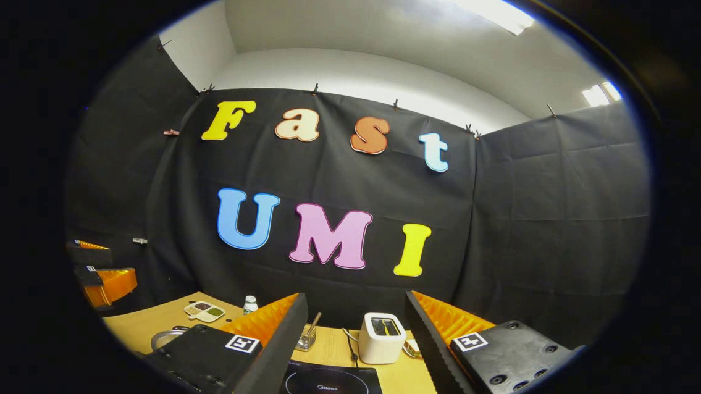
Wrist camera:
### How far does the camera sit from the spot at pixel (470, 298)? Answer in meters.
Around 0.817 meters.

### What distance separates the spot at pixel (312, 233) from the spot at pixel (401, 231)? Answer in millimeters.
Around 446 millimeters.

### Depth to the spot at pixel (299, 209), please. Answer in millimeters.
Around 937 millimeters.

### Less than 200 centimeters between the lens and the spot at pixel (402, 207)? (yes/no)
Yes.

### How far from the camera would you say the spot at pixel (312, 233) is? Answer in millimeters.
Around 918 millimeters.

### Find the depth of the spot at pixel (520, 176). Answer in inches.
Around 32.1 inches.

